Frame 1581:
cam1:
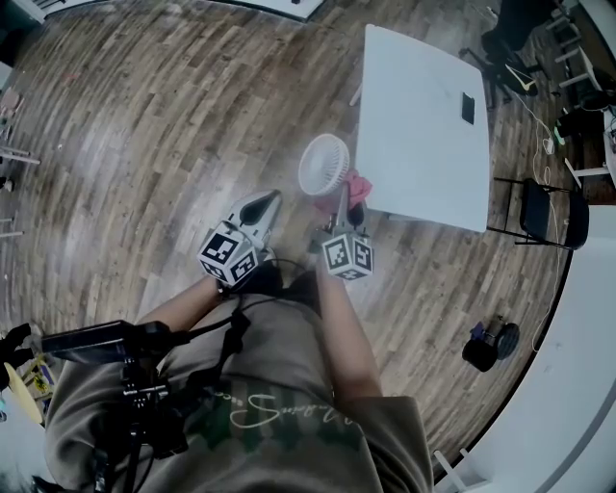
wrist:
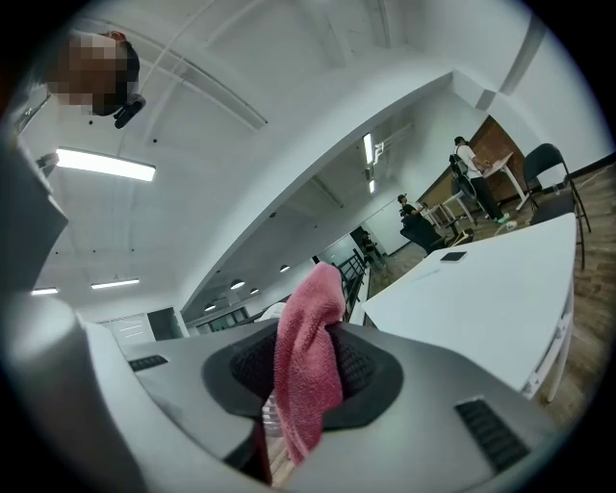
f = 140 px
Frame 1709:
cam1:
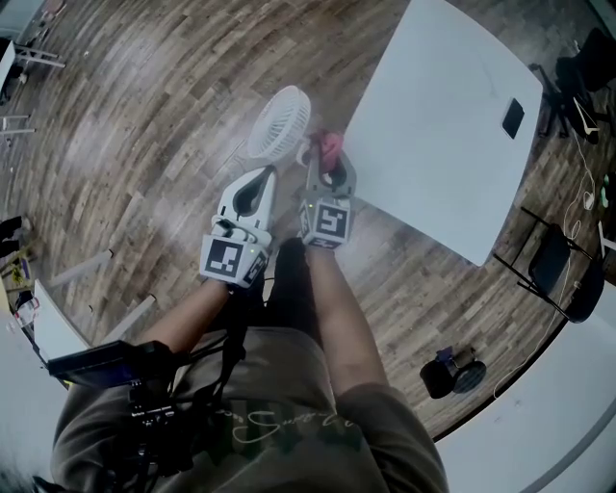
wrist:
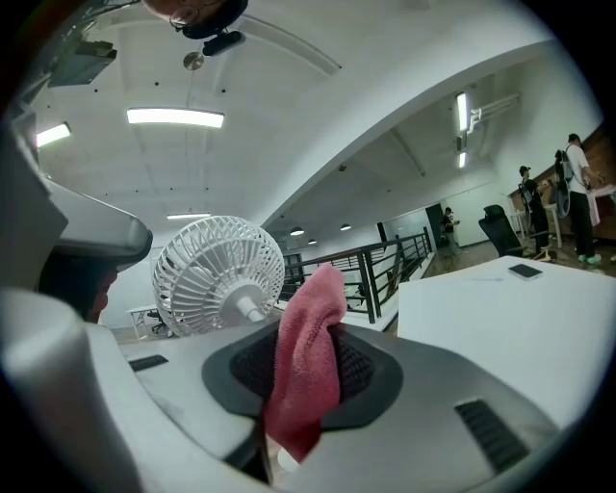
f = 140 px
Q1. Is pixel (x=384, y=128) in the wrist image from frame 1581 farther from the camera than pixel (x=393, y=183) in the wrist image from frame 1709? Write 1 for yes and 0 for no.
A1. 0

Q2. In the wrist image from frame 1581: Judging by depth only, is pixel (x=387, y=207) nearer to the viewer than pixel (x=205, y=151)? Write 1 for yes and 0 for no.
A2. 0

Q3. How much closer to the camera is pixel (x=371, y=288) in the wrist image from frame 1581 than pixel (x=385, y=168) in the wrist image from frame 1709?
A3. 56 cm

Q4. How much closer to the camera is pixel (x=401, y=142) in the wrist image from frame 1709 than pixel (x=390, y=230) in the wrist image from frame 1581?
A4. 220 cm

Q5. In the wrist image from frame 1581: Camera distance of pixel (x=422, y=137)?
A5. roughly 257 cm

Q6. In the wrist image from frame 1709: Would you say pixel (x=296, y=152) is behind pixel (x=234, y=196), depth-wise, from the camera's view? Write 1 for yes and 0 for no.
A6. 0

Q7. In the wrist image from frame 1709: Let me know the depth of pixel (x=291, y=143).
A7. roughly 225 cm

